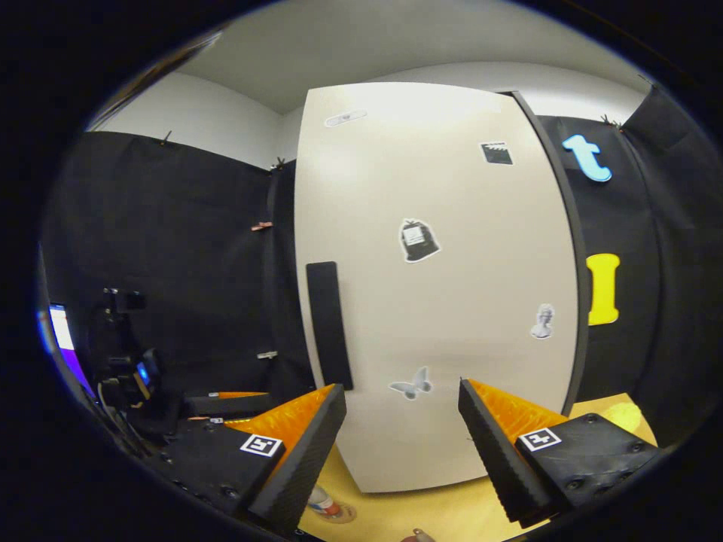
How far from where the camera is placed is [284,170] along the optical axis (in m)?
1.16

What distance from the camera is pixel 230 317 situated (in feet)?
3.08

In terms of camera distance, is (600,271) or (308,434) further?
(600,271)

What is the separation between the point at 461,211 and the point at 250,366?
1085 mm

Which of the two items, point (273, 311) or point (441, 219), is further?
point (273, 311)

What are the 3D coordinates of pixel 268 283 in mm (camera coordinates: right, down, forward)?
(-454, 65, 1116)

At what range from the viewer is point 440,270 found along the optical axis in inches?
10.96

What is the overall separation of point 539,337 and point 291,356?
1055mm

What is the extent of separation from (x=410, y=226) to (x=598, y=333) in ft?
2.79

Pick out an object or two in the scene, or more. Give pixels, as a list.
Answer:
- cabinet door (438, 286)
- bottle (321, 503)

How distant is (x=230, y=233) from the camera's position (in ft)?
3.31

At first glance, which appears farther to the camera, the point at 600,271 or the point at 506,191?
the point at 600,271

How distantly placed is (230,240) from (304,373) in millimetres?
771

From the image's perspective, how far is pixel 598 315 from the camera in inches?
20.49

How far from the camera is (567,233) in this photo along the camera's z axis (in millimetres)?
214

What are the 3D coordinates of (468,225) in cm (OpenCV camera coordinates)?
(12.9, -6.4, 26.8)

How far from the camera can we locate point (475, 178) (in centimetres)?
26.6

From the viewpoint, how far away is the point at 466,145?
0.27m
